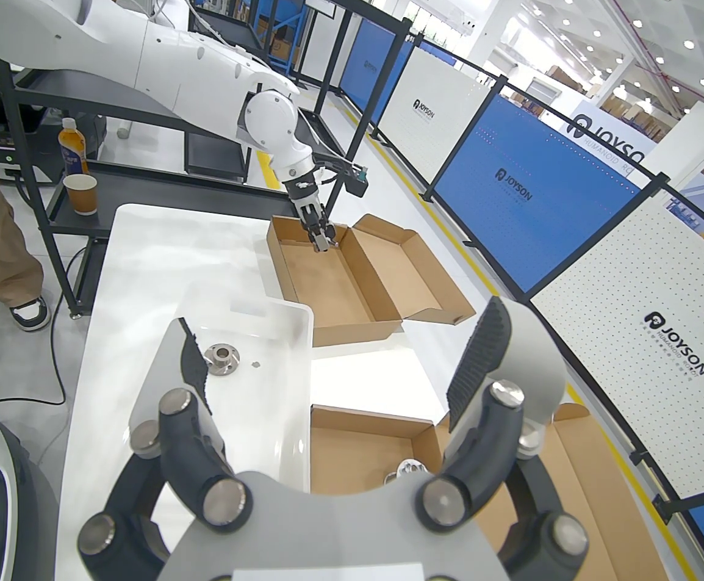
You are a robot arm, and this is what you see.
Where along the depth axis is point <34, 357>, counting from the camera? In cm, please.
I'd say 92.2cm.

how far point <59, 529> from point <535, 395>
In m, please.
Just about 0.442m.

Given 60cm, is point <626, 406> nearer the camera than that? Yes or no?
No.

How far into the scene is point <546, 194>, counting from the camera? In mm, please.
1672mm or so.

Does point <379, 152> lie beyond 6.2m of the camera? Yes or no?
No.

